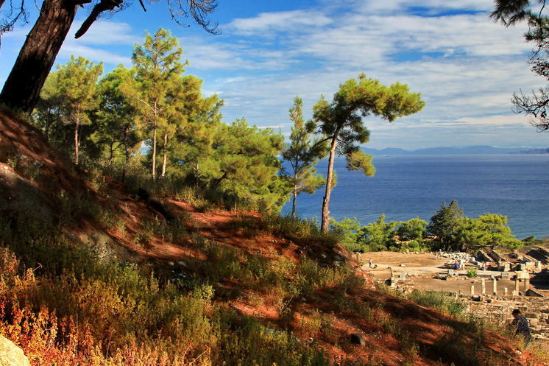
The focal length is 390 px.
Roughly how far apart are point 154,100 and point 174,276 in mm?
20174

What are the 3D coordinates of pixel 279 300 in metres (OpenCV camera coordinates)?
(0.07, 1.86, 6.05)

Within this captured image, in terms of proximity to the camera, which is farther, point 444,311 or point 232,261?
point 444,311

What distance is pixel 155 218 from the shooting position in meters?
7.94

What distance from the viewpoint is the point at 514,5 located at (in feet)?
27.8

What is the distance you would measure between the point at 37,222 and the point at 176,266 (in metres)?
2.12

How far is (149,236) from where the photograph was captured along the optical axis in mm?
6946

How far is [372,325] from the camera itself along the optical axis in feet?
20.6

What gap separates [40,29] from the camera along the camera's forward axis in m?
8.15

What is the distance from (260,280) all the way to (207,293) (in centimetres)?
181

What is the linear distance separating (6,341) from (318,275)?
18.5 feet

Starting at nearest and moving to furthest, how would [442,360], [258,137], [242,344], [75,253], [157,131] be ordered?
[242,344] < [75,253] < [442,360] < [157,131] < [258,137]

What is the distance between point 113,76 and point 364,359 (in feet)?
110

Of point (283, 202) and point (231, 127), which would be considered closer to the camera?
point (231, 127)

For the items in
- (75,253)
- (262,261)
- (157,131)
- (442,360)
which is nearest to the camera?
(75,253)

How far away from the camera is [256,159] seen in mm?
29379

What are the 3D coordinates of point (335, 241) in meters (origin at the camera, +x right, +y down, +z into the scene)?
(1.50, 1.44, 9.61)

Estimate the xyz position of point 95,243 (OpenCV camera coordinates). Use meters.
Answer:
(-2.61, 0.88, 5.53)

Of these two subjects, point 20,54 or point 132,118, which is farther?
point 132,118

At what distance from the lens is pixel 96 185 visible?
7.81 metres

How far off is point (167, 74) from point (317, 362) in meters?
22.9

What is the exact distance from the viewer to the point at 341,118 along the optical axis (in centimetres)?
2132

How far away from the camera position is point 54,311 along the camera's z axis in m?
2.95
